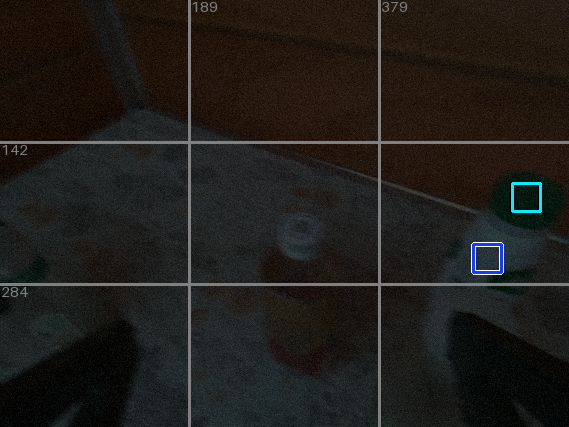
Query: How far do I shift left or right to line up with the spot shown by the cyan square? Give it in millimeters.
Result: 149 right
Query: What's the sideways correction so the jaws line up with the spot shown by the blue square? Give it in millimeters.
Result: 140 right
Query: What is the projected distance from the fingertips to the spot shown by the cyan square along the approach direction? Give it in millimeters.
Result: 127
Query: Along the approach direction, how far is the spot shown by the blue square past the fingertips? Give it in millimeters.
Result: 132
